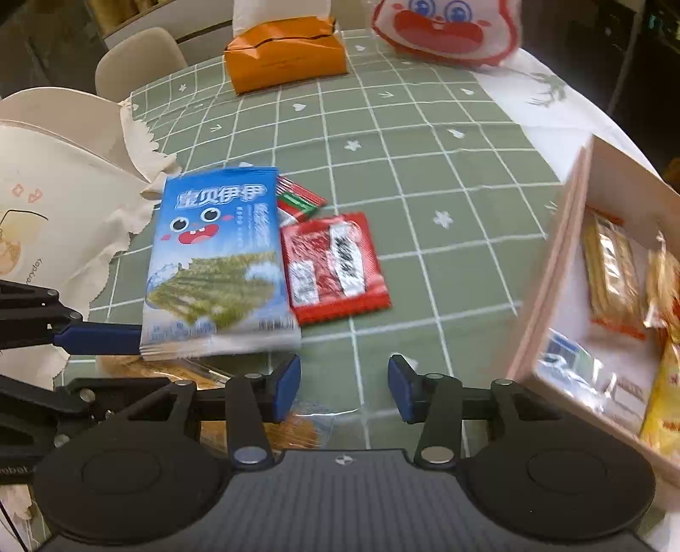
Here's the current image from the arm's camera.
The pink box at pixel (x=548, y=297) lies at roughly 0.115 meters from the camera.
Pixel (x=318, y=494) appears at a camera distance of 0.046 meters.
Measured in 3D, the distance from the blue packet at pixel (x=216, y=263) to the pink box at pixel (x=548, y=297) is 0.172 meters.
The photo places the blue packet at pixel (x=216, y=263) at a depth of 0.173 meters.
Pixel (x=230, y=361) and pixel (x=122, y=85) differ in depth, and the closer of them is pixel (x=230, y=361).
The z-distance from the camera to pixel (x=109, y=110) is 0.393 meters.
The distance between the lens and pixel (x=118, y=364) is 0.156 meters.
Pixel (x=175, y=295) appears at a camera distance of 0.160 meters.
